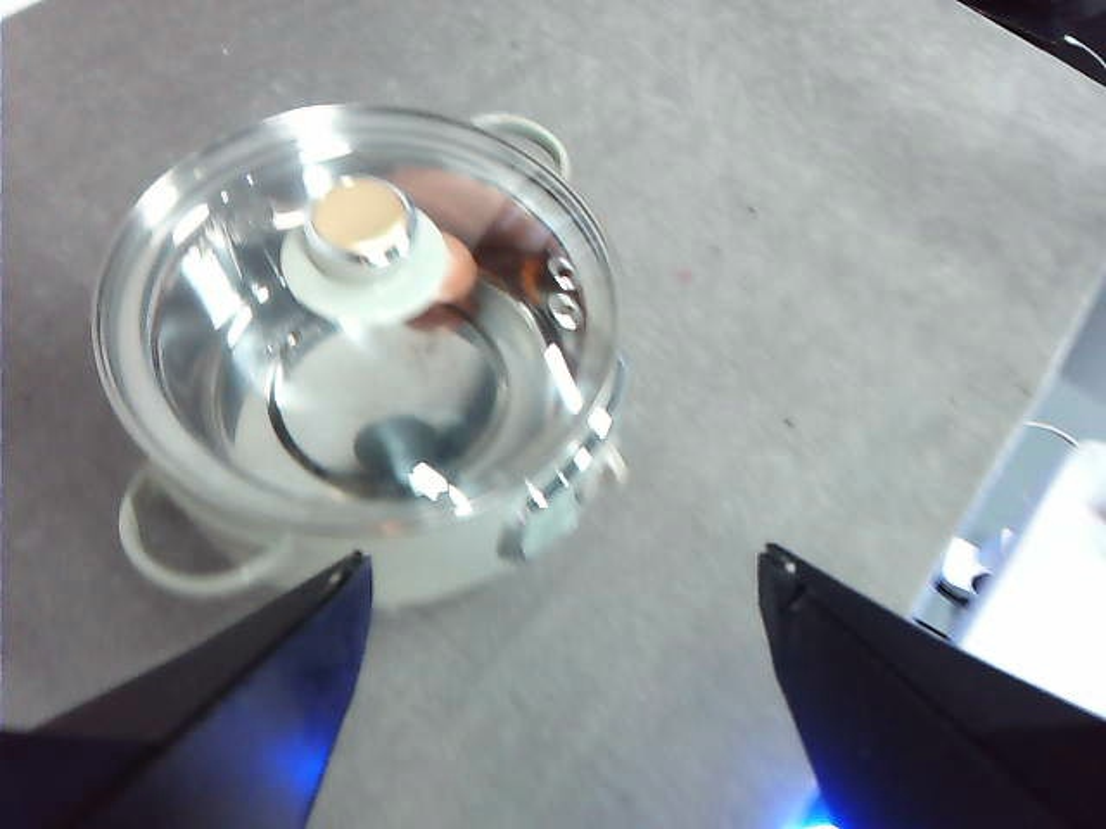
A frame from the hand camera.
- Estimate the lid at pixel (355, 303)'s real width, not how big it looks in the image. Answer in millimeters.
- approximately 235 millimeters
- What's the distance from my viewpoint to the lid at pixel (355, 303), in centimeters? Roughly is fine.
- approximately 33 centimeters
